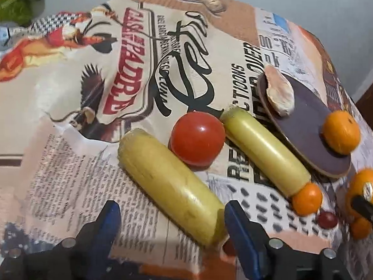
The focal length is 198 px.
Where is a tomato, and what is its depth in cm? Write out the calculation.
Position in the image: (198, 138)
Edge pixels: (176, 121), (218, 154)
Span in pixels = sqrt((218 - 176)**2 + (154 - 121)**2) = 53 px
Real span ~ 4.6 cm
Distance = focal length * real span / span in pixels = 198 * 4.6 / 53 = 17.2 cm
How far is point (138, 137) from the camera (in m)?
0.15
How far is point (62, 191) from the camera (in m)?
0.14
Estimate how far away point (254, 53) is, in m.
0.34
